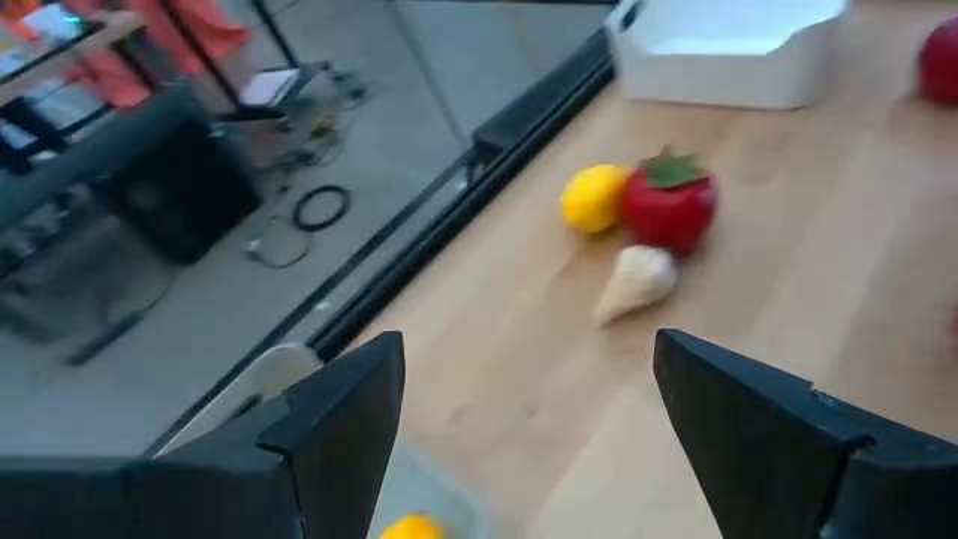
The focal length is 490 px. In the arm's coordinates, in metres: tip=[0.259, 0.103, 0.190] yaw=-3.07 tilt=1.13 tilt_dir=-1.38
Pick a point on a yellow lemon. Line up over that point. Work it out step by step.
Yellow lemon: at (593, 189)
Where the gripper would land: below the image
Offset right in the image ~ 0.039 m
Offset up in the image ~ 0.250 m
Image right, in the arm's axes = (cos(yaw), sin(yaw)) = (cos(-3.07), sin(-3.07)) = (-0.997, -0.072)
Image up, in the arm's axes = (-sin(yaw), cos(yaw)) = (0.072, -0.997)
Move = offset right * image right + offset up * image up = 0.039 * (-0.997, -0.072) + 0.250 * (0.072, -0.997) = (-0.021, -0.252) m
Goal = tip + move = (0.259, 0.103) + (-0.021, -0.252) = (0.238, -0.149) m
Distance to move = sqrt((-0.021)**2 + (-0.252)**2) = 0.253 m
Already lined up (within 0.02 m)? 0.253 >= 0.02, so no
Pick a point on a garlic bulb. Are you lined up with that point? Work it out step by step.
Garlic bulb: at (644, 277)
Where the gripper would land: below the image
Offset right in the image ~ 0.058 m
Offset up in the image ~ 0.161 m
Image right, in the arm's axes = (cos(yaw), sin(yaw)) = (cos(-3.07), sin(-3.07)) = (-0.997, -0.072)
Image up, in the arm's axes = (-sin(yaw), cos(yaw)) = (0.072, -0.997)
Move = offset right * image right + offset up * image up = 0.058 * (-0.997, -0.072) + 0.161 * (0.072, -0.997) = (-0.046, -0.165) m
Goal = tip + move = (0.259, 0.103) + (-0.046, -0.165) = (0.213, -0.062) m
Distance to move = sqrt((-0.046)**2 + (-0.165)**2) = 0.171 m
Lined up (within 0.02 m)? 0.171 >= 0.02, so no
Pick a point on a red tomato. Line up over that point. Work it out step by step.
Red tomato: at (669, 195)
Where the gripper would land: below the image
Offset right in the image ~ 0.086 m
Offset up in the image ~ 0.209 m
Image right, in the arm's axes = (cos(yaw), sin(yaw)) = (cos(-3.07), sin(-3.07)) = (-0.997, -0.072)
Image up, in the arm's axes = (-sin(yaw), cos(yaw)) = (0.072, -0.997)
Move = offset right * image right + offset up * image up = 0.086 * (-0.997, -0.072) + 0.209 * (0.072, -0.997) = (-0.071, -0.215) m
Goal = tip + move = (0.259, 0.103) + (-0.071, -0.215) = (0.188, -0.112) m
Distance to move = sqrt((-0.071)**2 + (-0.215)**2) = 0.226 m
Already lined up (within 0.02 m)? 0.226 >= 0.02, so no
